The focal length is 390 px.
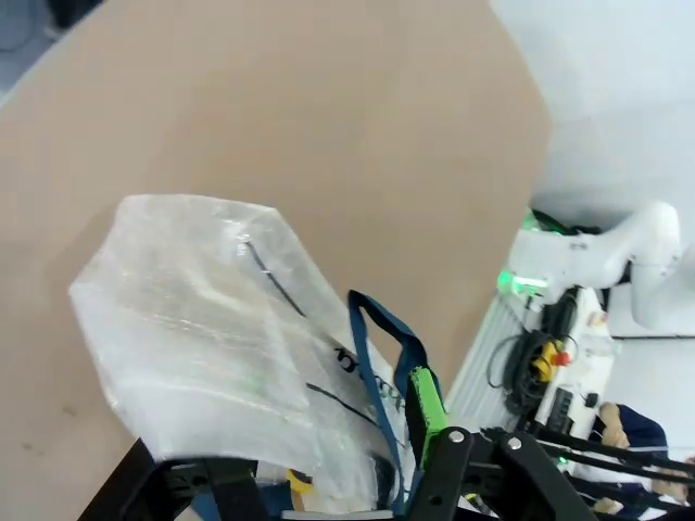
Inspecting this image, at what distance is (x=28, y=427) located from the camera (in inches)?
9.00

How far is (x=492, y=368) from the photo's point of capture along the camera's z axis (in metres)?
0.774

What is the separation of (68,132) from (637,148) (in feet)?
4.458

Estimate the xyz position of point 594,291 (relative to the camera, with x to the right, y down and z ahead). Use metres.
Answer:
(0.722, 0.066, 0.953)

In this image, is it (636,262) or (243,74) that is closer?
(243,74)

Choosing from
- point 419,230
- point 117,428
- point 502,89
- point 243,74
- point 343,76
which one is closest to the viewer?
point 117,428

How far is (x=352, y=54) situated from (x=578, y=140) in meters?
1.016

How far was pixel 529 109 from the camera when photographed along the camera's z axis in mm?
623

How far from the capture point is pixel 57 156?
240 mm

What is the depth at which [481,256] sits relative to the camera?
0.537 meters

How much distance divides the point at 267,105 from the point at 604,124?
1.096m

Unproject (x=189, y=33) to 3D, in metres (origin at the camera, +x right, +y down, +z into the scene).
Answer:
(-0.134, -0.210, 0.291)

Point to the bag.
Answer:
(206, 325)

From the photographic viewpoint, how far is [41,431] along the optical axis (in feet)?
0.771

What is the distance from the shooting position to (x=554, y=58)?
0.867m

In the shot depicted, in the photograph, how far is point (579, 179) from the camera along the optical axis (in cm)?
119.1

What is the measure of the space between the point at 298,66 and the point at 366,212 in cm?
16.8

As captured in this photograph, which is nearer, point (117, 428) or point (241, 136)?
point (117, 428)
